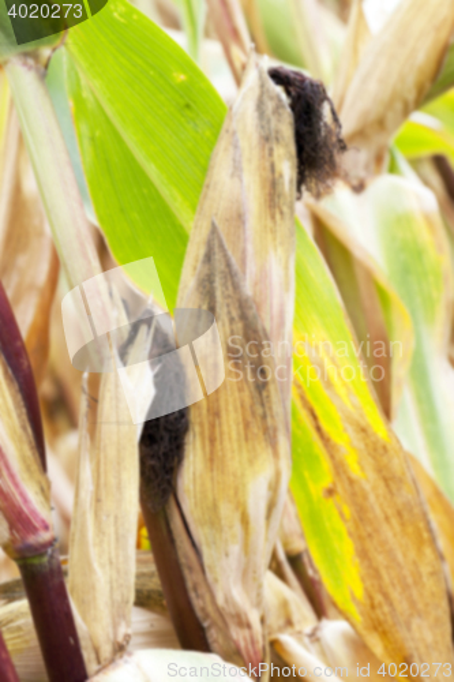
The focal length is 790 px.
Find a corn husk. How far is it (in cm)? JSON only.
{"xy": [235, 457], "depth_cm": 32.3}
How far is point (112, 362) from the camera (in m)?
0.32
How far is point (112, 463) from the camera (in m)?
0.31
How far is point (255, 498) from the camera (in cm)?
32.4
